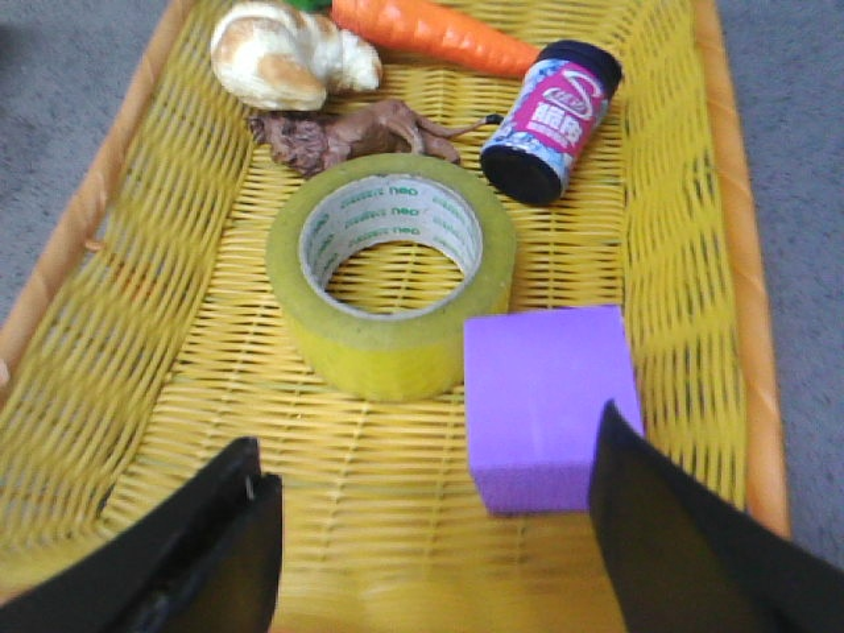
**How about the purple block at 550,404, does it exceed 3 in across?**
no

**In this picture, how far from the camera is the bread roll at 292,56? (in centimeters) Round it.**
The bread roll at 292,56 sits about 33 cm away.

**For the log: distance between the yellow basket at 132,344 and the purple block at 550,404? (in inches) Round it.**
About 8 in apart.

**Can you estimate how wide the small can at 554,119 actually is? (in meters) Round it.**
Just about 0.04 m.

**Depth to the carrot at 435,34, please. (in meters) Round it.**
The carrot at 435,34 sits about 0.39 m away.

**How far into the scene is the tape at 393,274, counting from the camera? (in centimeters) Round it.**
Maybe 34 cm.

